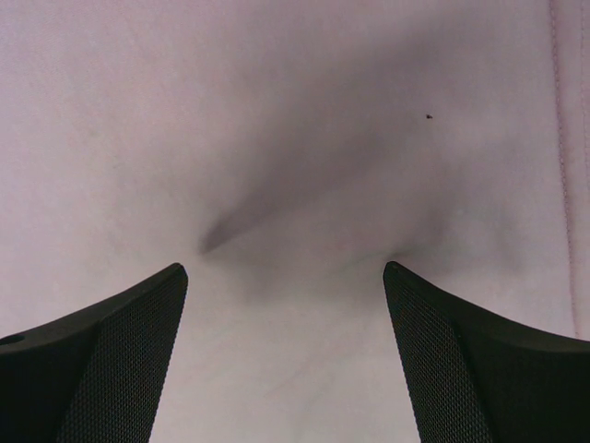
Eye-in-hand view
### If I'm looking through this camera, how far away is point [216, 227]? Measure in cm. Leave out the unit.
15.3

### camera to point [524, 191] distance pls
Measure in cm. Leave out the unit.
12.4

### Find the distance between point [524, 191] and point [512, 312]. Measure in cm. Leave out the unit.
5.5

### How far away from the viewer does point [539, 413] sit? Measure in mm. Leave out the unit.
57

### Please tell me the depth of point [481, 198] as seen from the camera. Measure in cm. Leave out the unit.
12.8

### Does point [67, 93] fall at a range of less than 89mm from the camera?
No

